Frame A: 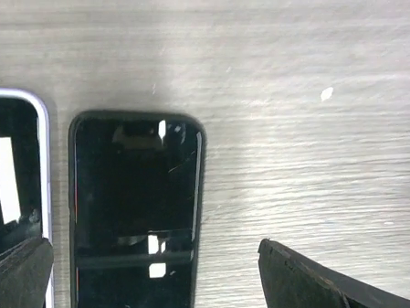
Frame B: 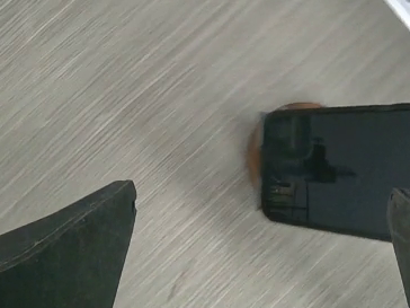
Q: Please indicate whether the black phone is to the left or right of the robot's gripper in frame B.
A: right
